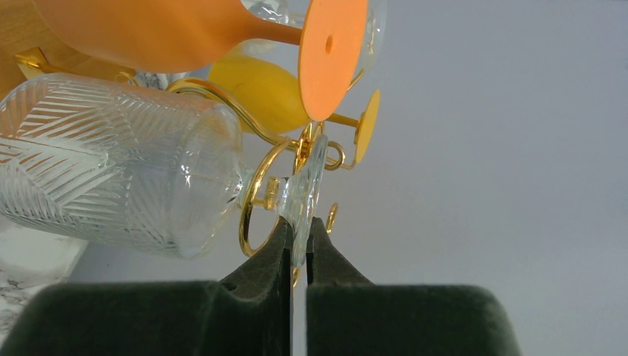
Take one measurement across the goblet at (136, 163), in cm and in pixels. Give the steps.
Actual span ≈ 6.5 cm
Opposite edges: (121, 246), (150, 89)
Span in pixels = √((150 − 121)² + (246 − 89)²) = 160 px
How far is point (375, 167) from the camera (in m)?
0.458
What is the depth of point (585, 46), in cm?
46.0
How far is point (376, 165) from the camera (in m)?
0.459
